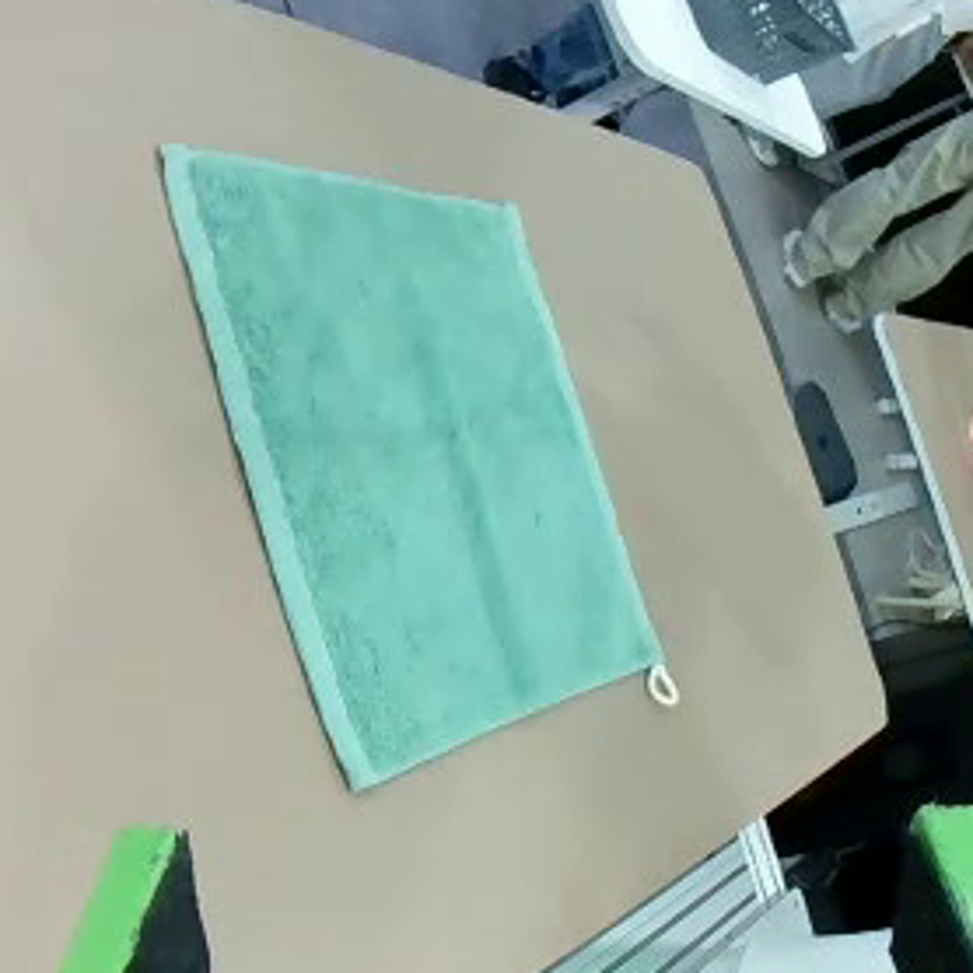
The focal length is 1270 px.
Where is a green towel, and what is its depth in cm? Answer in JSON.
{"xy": [456, 582], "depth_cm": 71.3}
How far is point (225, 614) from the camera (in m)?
0.566
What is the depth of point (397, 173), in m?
0.796
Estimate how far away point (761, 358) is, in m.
1.226
